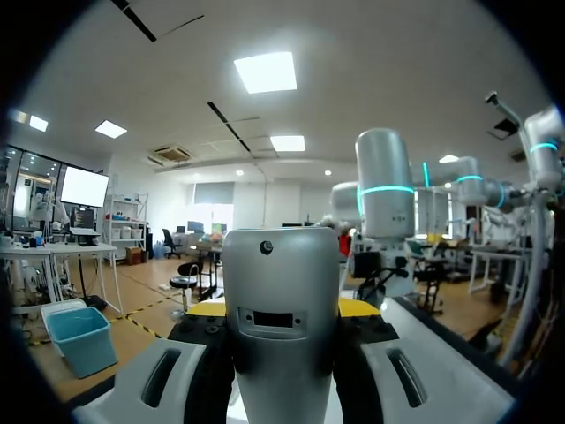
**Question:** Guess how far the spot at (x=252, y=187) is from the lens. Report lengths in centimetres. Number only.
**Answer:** 529.5

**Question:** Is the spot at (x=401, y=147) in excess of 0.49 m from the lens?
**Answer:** No.

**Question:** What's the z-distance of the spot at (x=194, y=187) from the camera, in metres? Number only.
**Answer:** 5.479

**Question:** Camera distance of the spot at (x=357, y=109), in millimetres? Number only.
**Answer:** 2099

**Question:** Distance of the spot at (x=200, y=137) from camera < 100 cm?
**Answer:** No.

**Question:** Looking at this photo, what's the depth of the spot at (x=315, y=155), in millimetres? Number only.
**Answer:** 3913

